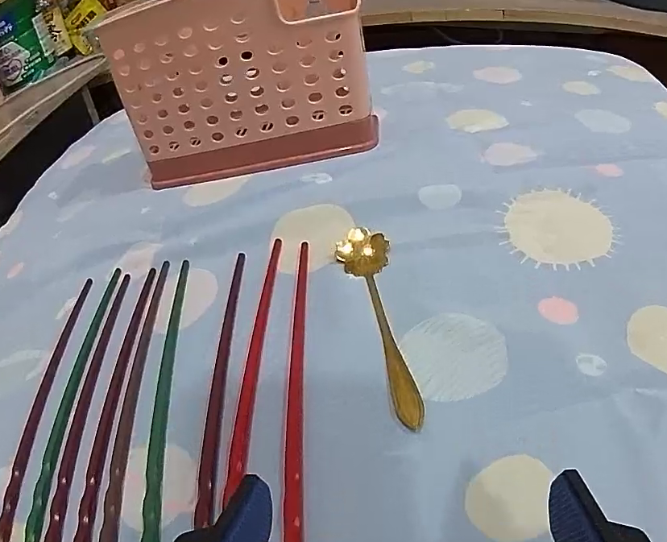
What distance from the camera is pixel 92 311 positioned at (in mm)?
290

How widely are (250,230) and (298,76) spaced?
0.369 ft

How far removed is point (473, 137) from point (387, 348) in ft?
0.654

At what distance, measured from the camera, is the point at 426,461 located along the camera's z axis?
0.175 metres

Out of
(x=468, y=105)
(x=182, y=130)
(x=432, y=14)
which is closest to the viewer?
(x=182, y=130)

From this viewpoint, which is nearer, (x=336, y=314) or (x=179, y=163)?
(x=336, y=314)

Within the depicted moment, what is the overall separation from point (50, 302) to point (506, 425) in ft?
0.993

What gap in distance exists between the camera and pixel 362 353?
0.721 feet

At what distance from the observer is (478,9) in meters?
0.561

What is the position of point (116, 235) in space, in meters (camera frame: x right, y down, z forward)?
(-0.163, -0.032, 0.351)

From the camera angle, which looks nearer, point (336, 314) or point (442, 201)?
point (336, 314)

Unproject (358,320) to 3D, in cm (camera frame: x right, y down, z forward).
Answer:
(1.2, 2.3, 23.5)

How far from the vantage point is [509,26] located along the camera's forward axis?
56.8 centimetres

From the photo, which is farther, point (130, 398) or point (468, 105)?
point (468, 105)

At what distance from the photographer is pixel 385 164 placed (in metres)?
0.334

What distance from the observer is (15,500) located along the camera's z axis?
0.199 metres

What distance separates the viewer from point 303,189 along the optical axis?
1.081 ft

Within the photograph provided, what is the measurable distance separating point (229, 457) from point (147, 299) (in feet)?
0.425

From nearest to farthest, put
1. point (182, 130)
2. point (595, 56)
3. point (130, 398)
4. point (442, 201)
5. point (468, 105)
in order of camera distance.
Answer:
point (130, 398)
point (442, 201)
point (182, 130)
point (468, 105)
point (595, 56)

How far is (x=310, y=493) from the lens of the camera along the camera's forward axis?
17.5 centimetres

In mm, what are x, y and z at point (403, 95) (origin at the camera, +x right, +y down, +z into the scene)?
(58, -160, 430)

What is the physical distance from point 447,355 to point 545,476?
0.227 feet

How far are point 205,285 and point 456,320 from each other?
143mm
